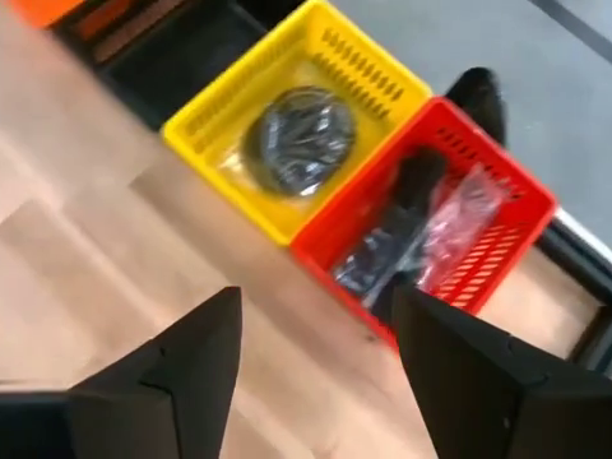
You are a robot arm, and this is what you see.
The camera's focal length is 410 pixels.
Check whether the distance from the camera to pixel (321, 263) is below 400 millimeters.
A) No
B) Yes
B

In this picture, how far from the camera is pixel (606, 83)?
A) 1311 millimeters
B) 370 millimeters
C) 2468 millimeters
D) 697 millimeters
A

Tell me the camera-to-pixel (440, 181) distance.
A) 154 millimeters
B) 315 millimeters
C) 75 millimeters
B

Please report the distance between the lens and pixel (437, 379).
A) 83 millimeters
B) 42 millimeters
A

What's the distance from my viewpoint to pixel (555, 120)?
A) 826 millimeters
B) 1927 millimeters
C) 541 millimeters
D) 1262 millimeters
D

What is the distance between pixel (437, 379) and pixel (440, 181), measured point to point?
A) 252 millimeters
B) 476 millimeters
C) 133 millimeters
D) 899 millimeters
A

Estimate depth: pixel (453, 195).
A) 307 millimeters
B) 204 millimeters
A

